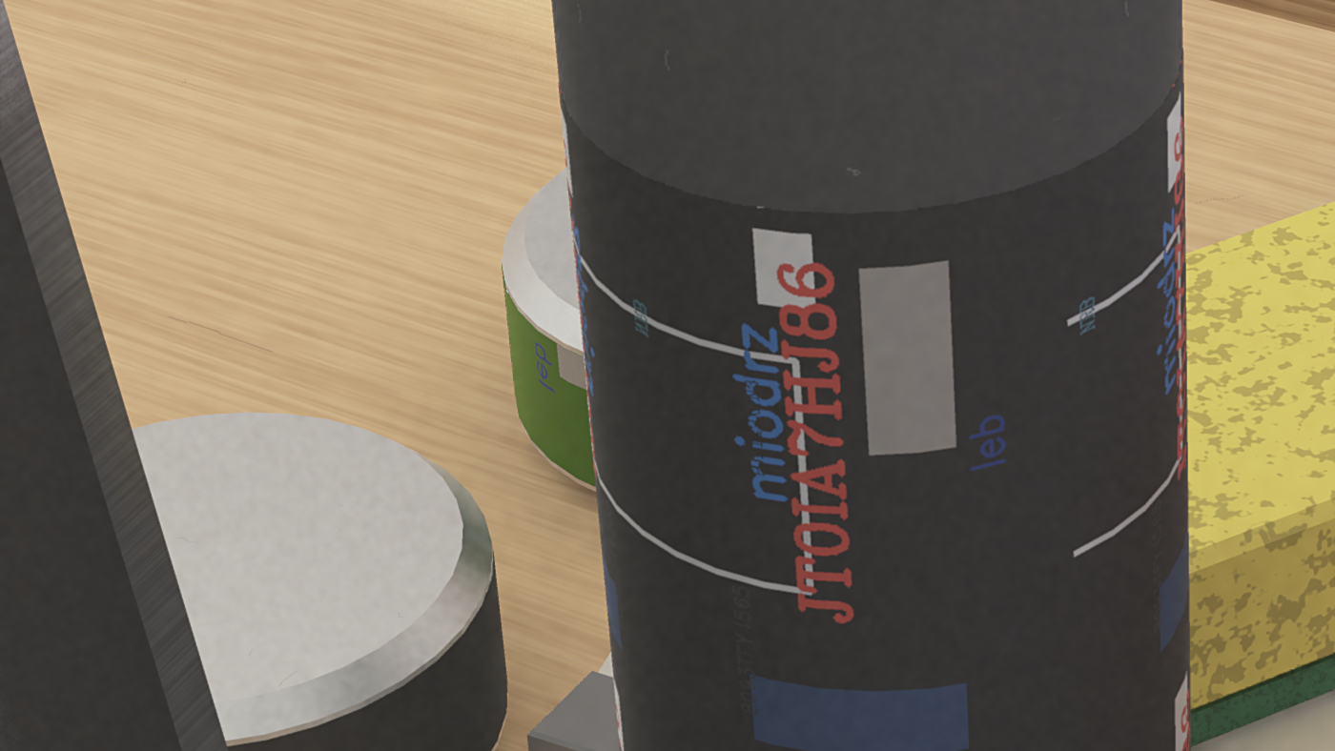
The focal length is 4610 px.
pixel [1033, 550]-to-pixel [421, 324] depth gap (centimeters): 24.6
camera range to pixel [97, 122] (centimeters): 87.7
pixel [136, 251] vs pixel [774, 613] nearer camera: pixel [774, 613]
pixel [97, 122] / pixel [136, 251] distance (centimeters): 5.1
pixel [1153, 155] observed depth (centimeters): 54.8
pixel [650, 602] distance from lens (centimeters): 57.9
